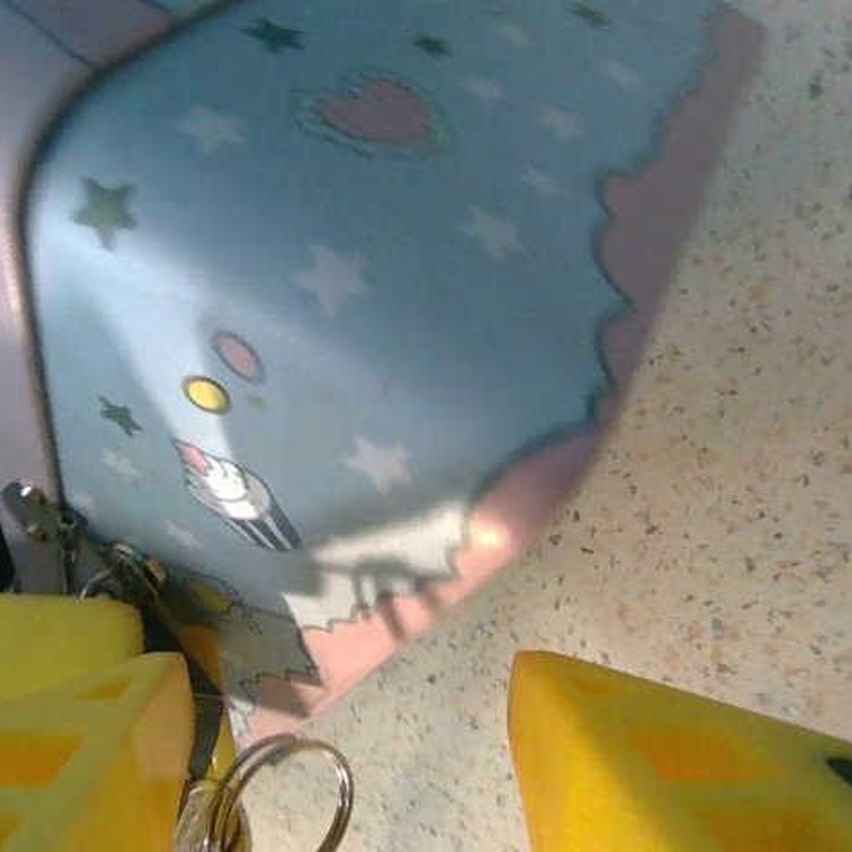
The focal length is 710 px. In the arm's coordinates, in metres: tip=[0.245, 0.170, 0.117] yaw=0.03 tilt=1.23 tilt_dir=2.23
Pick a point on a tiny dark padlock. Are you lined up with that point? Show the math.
Tiny dark padlock: pixel (203, 739)
Spot straight below the gripper: (798, 699)
Error right in the picture: about -0.024 m
Error up in the picture: about -0.006 m
Picture right, in the arm's axes = (cos(yaw), sin(yaw)) = (cos(0.03), sin(0.03)) = (1.000, 0.030)
Picture up, in the arm's axes = (-sin(yaw), cos(yaw)) = (-0.030, 1.000)
Move = error right * picture right + error up * picture up = -0.024 * (1.000, 0.030) + (-0.006) * (-0.030, 1.000) = (-0.024, -0.007) m
Goal = tip + move = (0.245, 0.170) + (-0.024, -0.007) = (0.221, 0.163) m
Distance to move = sqrt((-0.024)^2 + (-0.007)^2) = 0.025 m
Lined up (within 0.02 m)? 0.025 >= 0.02, so no
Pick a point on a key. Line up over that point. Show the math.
Key: pixel (201, 820)
Spot straight below the gripper: (798, 699)
Error right in the picture: about -0.038 m
Error up in the picture: about -0.019 m
Picture right, in the arm's axes = (cos(yaw), sin(yaw)) = (cos(0.03), sin(0.03)) = (1.000, 0.030)
Picture up, in the arm's axes = (-sin(yaw), cos(yaw)) = (-0.030, 1.000)
Move = error right * picture right + error up * picture up = -0.038 * (1.000, 0.030) + (-0.019) * (-0.030, 1.000) = (-0.037, -0.020) m
Goal = tip + move = (0.245, 0.170) + (-0.037, -0.020) = (0.208, 0.150) m
Distance to move = sqrt((-0.037)^2 + (-0.020)^2) = 0.042 m
Lined up already (within 0.02 m)? 0.042 >= 0.02, so no
